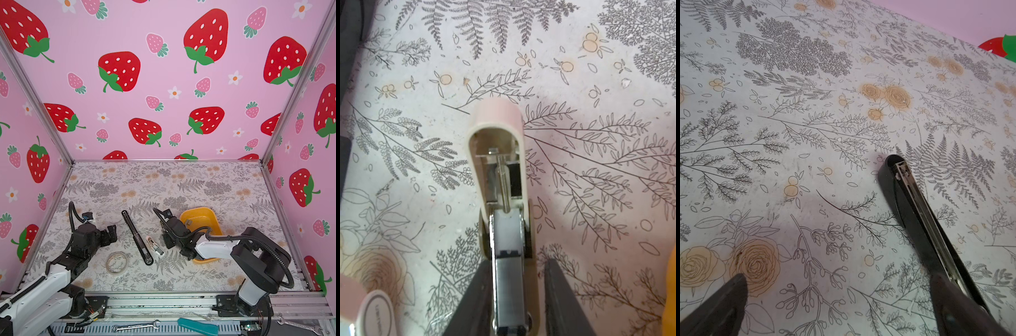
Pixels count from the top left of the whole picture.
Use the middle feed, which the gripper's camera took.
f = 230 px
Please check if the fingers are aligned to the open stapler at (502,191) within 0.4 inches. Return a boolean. false
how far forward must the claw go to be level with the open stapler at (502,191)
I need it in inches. 1.0
